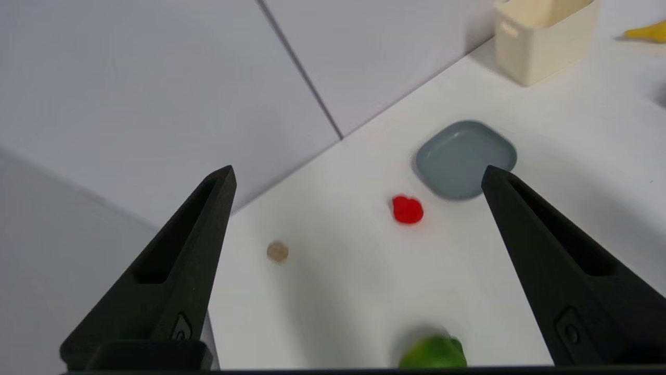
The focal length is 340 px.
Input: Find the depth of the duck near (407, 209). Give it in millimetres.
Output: 530 millimetres
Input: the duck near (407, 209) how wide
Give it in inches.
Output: 2.0 inches
